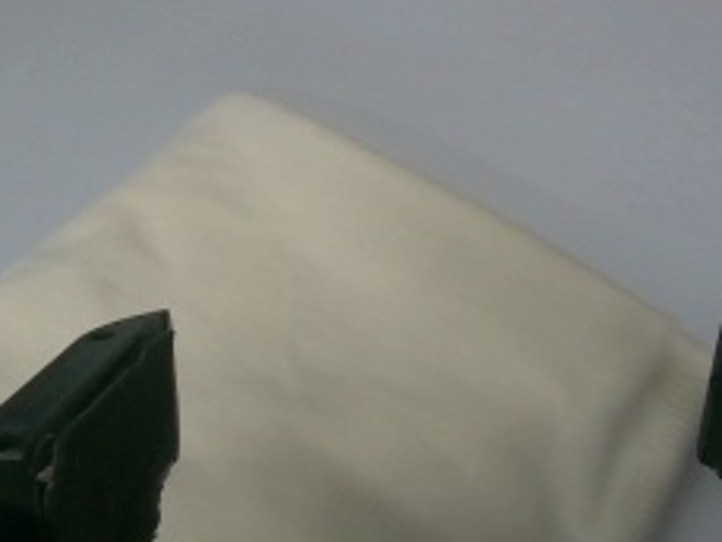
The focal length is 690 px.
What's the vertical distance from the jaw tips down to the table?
44 millimetres.
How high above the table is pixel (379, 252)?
0 millimetres.
